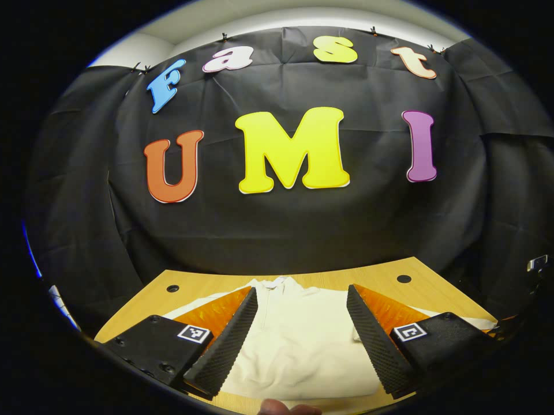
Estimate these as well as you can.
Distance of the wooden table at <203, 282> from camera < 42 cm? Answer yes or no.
no
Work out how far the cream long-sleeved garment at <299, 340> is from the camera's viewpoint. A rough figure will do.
Somewhere near 31 cm.
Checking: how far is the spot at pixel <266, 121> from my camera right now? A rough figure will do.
Close to 54 cm.
